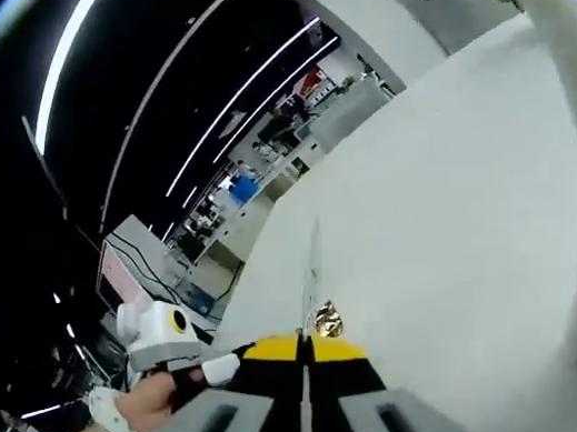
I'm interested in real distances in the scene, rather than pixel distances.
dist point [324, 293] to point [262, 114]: 532 centimeters
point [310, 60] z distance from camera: 431 centimeters
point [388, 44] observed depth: 181 centimeters
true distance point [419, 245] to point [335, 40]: 554 centimeters
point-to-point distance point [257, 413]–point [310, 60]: 553 centimeters
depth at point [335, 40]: 402 centimeters
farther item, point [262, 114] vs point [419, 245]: Point [262, 114]
